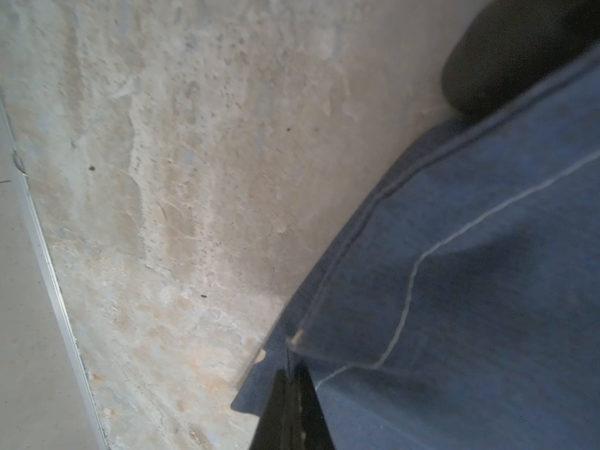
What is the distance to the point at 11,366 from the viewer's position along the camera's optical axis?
0.171 meters

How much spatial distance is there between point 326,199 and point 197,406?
0.430ft

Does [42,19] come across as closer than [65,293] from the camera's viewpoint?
Yes

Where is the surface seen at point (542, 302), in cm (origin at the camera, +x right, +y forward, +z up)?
(6.1, 6.4, -1.8)

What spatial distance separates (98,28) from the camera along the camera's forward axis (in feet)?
0.258

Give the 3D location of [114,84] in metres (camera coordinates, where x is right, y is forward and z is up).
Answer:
(-0.061, 0.083, 0.043)

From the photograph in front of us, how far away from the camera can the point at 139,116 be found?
0.085 meters

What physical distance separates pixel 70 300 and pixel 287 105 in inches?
5.78

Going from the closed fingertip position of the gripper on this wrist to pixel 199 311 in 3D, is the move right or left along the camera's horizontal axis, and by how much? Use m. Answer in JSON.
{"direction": "left", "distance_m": 0.044}

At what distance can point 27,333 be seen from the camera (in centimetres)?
15.2

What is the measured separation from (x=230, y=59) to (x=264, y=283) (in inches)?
2.74

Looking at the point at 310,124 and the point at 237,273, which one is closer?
the point at 310,124

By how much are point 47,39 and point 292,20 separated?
0.083 m

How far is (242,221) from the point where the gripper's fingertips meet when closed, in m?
0.057

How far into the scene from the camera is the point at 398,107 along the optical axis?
6.6cm

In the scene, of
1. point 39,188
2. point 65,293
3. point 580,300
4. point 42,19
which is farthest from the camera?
point 65,293

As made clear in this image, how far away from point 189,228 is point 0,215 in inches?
4.10

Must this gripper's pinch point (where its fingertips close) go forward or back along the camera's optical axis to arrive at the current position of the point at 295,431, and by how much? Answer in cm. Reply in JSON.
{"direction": "back", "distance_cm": 3.1}

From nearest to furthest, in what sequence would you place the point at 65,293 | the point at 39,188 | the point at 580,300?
1. the point at 580,300
2. the point at 39,188
3. the point at 65,293

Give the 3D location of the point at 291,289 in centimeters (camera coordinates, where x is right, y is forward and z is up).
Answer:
(-0.3, 9.3, -2.3)

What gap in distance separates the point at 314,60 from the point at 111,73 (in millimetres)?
67

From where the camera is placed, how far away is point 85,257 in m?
0.116

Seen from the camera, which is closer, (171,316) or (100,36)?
(100,36)

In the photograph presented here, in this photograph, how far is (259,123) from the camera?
0.077m

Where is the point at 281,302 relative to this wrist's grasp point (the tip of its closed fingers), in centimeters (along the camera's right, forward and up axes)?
(-0.7, 0.2, 2.5)

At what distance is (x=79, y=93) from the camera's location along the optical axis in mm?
87

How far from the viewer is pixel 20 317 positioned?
0.148 metres
